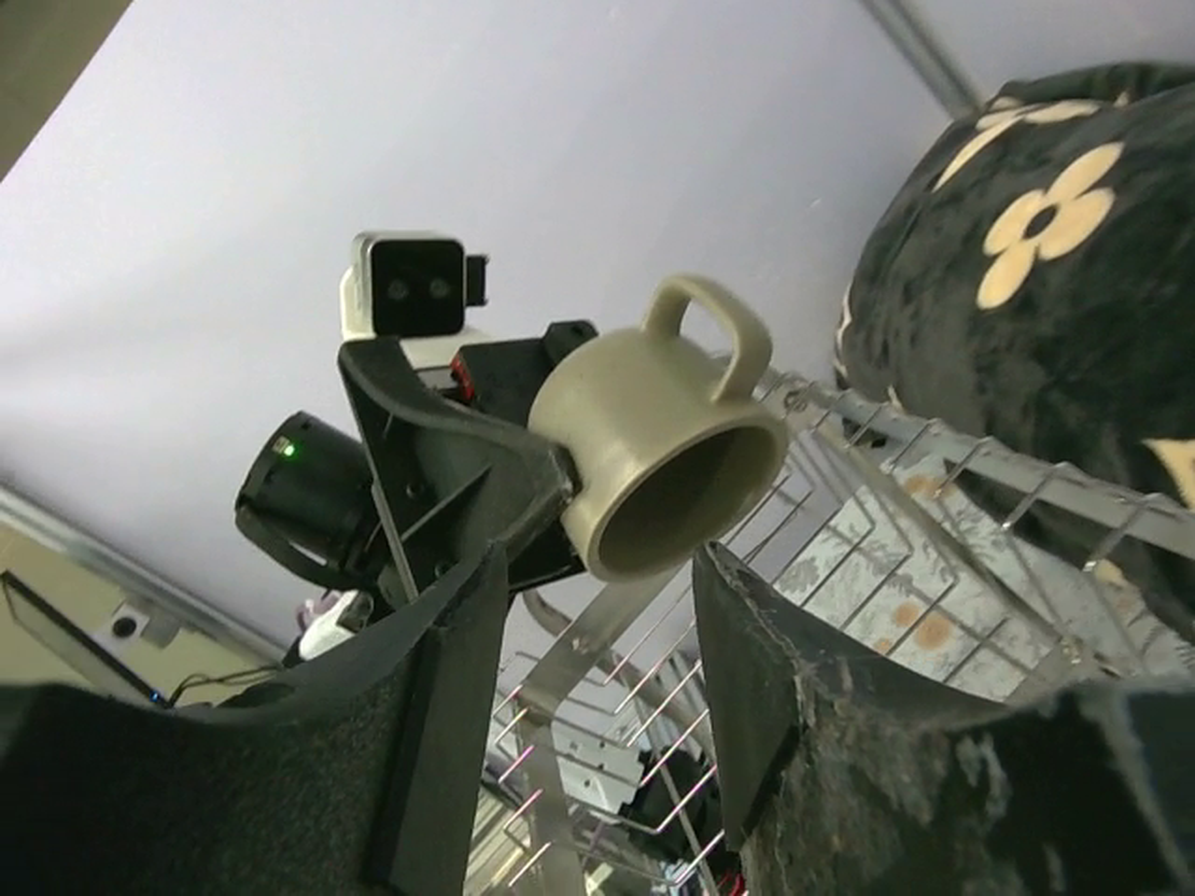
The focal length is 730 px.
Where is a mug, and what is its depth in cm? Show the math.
Location: (665, 430)
Edges: (570, 504), (769, 347)
Apparent size = sqrt((769 - 570)^2 + (504 - 347)^2) = 253 px
Actual size: about 6.4 cm
Distance = focal length * actual size / apparent size = 730 * 6.4 / 253 = 18.5 cm
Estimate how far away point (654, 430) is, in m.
0.18
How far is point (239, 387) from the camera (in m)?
0.79
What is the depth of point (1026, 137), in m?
0.59
